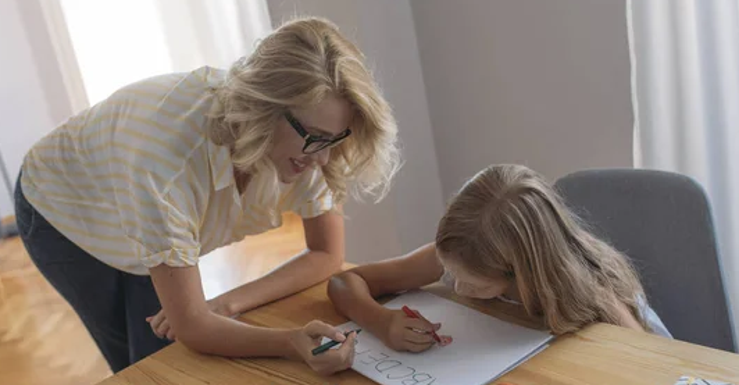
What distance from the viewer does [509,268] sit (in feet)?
3.28

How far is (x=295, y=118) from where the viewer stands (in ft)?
3.56

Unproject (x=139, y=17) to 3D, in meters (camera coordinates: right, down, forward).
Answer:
(-1.38, -1.05, 4.01)

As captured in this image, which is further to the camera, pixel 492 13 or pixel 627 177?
pixel 492 13

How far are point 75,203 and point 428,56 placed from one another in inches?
53.7

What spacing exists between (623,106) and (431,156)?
2.49 feet

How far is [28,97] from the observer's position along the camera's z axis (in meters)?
4.89

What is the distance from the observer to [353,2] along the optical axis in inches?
85.3

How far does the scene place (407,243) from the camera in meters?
2.42

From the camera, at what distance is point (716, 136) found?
63.8 inches

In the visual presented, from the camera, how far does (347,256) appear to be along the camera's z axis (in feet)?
8.60

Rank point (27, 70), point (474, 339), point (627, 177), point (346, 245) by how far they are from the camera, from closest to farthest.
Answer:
point (474, 339) < point (627, 177) < point (346, 245) < point (27, 70)

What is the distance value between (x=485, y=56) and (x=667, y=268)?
1.15 m

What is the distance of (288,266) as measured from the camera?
1320 millimetres

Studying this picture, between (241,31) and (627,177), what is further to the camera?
(241,31)

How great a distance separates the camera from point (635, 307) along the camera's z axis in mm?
1040

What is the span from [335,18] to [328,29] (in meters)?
1.18

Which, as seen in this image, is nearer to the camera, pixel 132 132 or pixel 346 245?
pixel 132 132

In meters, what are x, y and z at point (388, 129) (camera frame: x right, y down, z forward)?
(0.03, -0.11, 1.15)

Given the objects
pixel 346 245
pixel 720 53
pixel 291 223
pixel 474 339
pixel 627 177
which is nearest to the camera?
pixel 474 339

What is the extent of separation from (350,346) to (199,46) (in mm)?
2680

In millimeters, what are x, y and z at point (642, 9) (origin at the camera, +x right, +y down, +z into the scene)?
(683, -459, 1634)

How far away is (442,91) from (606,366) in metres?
1.60
